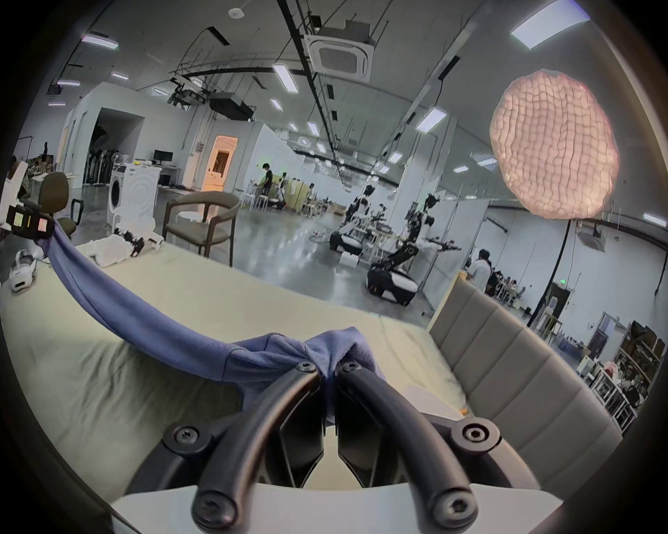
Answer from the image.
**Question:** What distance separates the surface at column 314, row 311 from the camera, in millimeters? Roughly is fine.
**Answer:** about 883 mm

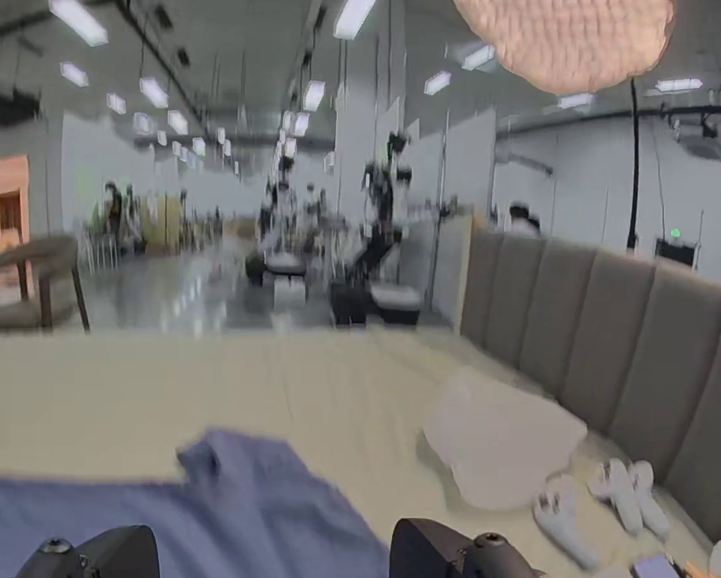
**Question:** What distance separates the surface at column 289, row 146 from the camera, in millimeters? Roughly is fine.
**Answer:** about 7182 mm

